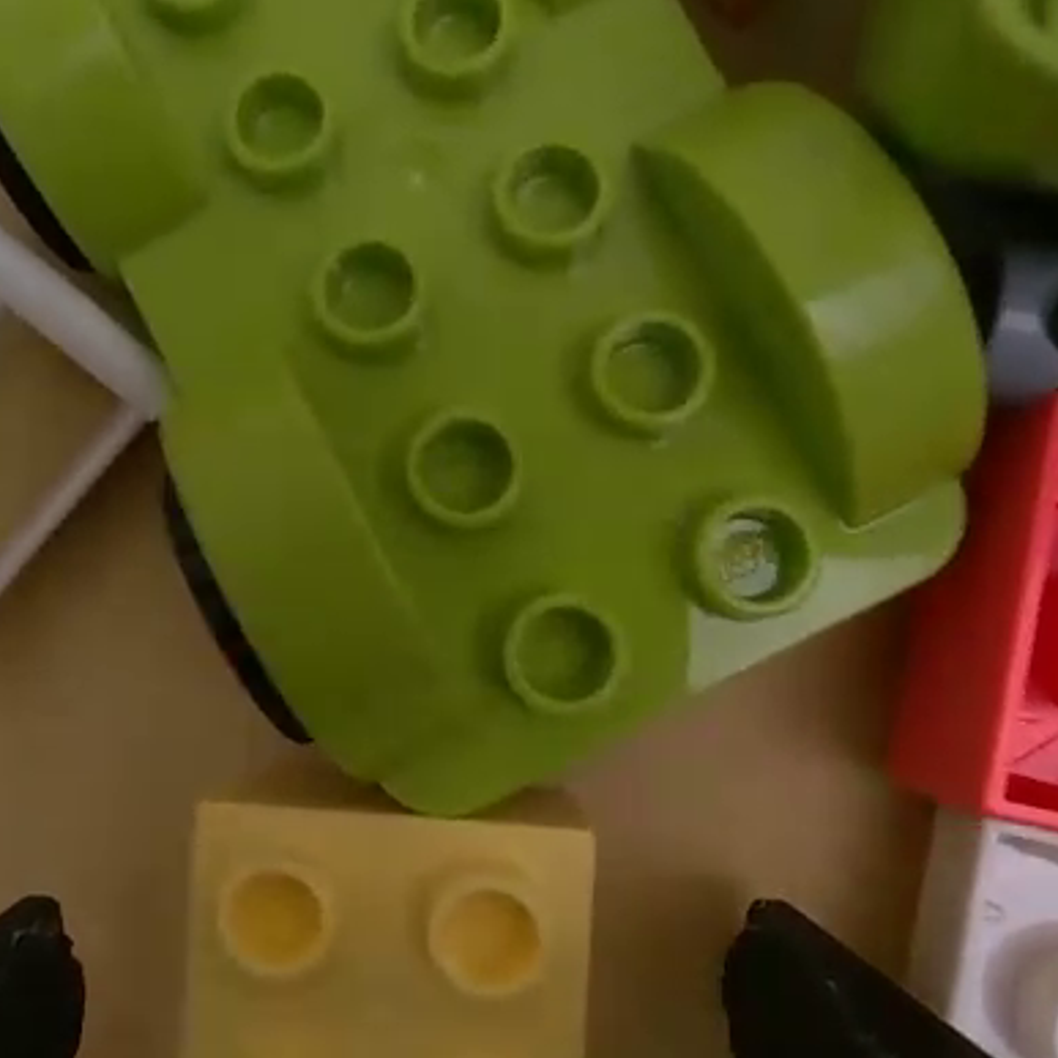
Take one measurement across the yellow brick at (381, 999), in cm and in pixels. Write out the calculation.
True span ≈ 3.3 cm
Edges: (184, 989), (585, 1011)
Span in the image = √((585 - 184)² + (1011 - 989)²) = 402 px
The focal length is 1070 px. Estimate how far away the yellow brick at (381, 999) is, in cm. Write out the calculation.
Distance from the camera = focal length · true span / span in the image = 1070 · 3.3 / 402 = 8.8 cm
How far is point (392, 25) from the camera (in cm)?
9.1
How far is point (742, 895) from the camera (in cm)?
10.2
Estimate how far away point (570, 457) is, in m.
0.087
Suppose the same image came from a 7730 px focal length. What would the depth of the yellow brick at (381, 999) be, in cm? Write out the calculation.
Distance from the camera = focal length · true span / span in the image = 7730 · 3.3 / 402 = 63.5 cm
